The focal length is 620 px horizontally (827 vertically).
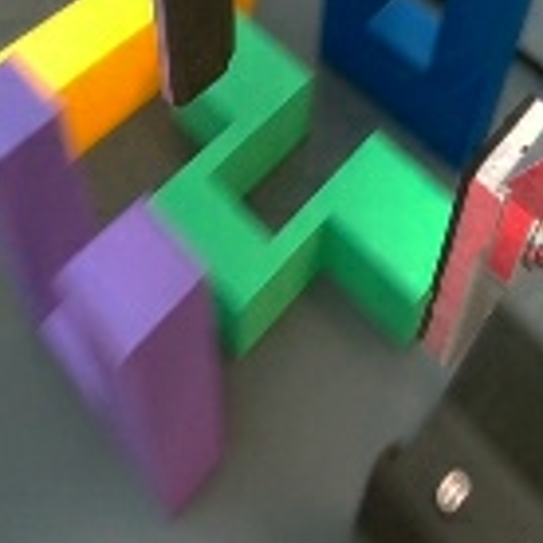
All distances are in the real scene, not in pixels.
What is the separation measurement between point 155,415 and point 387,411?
117 millimetres

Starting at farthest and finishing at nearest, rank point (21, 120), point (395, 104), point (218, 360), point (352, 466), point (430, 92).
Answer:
point (395, 104), point (430, 92), point (218, 360), point (352, 466), point (21, 120)

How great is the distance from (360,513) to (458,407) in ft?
0.193

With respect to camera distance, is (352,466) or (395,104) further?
(395,104)

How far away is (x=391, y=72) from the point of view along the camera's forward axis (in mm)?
331

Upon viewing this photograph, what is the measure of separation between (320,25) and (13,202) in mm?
206

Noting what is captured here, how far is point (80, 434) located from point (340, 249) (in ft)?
0.422

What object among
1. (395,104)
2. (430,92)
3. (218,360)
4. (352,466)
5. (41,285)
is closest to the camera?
(41,285)

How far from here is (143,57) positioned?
1.080 ft

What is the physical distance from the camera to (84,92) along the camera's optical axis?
31.0cm

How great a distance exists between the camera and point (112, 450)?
0.255 meters

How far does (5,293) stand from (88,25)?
11.0 centimetres

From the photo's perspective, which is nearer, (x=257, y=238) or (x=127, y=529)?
(x=127, y=529)

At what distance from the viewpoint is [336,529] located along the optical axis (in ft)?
0.797

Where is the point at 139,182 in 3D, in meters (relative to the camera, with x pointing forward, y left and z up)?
(0.321, 0.068, 0.034)

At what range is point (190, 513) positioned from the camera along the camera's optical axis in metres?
0.244

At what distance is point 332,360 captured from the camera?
27.7cm

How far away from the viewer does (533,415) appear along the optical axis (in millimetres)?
243

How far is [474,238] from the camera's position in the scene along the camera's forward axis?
116mm

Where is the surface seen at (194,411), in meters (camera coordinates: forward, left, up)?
(0.210, 0.026, -0.036)

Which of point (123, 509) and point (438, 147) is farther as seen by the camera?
point (438, 147)

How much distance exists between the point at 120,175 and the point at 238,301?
0.106 m

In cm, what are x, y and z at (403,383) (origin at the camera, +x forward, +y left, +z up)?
(27.3, -5.9, -3.8)
